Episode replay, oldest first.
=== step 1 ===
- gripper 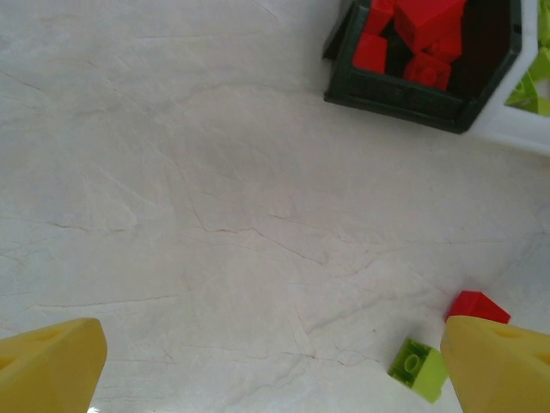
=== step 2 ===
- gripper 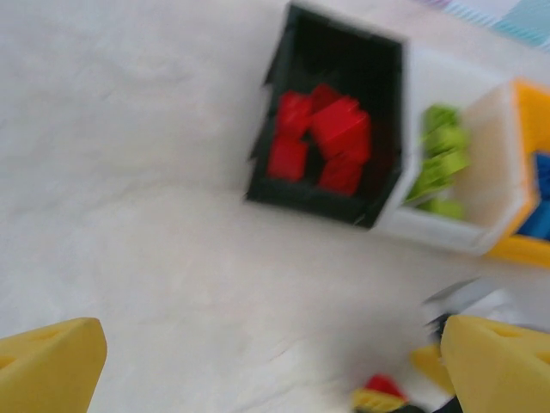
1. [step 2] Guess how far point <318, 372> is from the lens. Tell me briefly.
Roughly 28.5 cm.
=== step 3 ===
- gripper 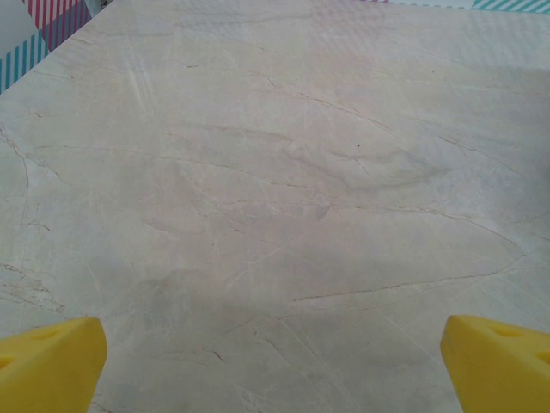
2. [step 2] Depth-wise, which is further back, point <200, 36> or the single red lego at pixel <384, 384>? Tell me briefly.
Probably point <200, 36>.
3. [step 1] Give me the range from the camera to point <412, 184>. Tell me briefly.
Maybe 28.4 cm.
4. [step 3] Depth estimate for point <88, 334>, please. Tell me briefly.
It's about 8.6 cm away.
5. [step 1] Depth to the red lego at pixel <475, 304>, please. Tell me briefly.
Close to 25.0 cm.
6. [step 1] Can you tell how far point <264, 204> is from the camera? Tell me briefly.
Around 25.8 cm.
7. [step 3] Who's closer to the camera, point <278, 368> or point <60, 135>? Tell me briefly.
The nearer one is point <278, 368>.
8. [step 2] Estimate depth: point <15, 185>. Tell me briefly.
27.0 cm from the camera.
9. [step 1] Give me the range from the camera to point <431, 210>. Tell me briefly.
Roughly 28.3 cm.
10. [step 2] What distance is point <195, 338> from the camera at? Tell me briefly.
The depth is 27.0 cm.
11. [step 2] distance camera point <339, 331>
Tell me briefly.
About 30.0 cm.
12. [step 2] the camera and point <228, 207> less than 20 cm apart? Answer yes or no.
no
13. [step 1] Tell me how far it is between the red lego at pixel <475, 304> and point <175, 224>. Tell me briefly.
My estimate is 23.0 cm.
